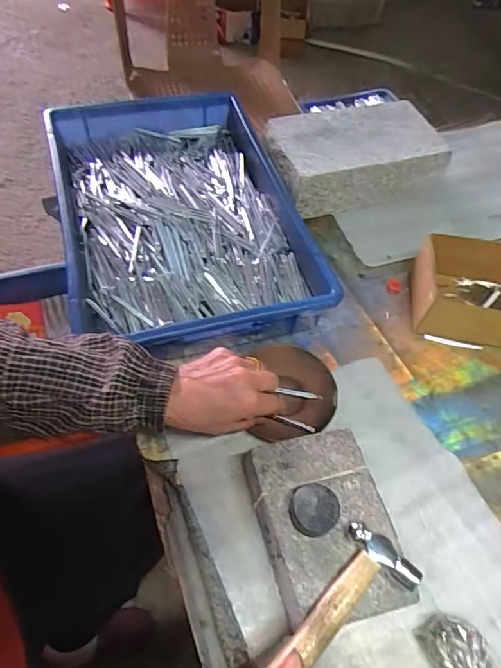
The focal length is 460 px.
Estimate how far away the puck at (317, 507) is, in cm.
37.4
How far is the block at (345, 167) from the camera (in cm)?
69.7
